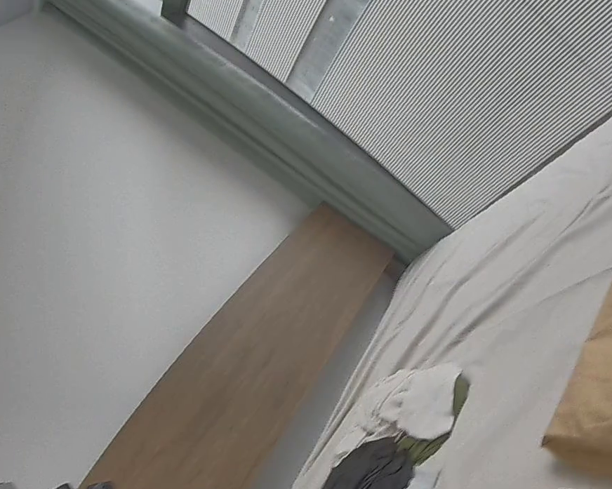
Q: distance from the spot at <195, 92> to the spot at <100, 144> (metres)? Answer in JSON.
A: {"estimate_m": 0.44}
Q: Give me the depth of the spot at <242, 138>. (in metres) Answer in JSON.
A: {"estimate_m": 1.61}
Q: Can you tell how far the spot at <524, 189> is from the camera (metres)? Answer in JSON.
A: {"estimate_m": 0.99}
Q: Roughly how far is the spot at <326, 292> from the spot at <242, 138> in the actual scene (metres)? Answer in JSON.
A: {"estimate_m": 0.78}
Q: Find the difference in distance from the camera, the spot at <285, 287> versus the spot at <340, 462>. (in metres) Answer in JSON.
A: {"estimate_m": 0.66}
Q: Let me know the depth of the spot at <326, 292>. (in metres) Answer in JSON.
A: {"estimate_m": 1.35}
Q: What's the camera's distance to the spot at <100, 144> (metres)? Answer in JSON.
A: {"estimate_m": 1.47}
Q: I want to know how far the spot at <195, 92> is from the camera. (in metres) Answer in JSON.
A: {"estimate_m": 1.56}
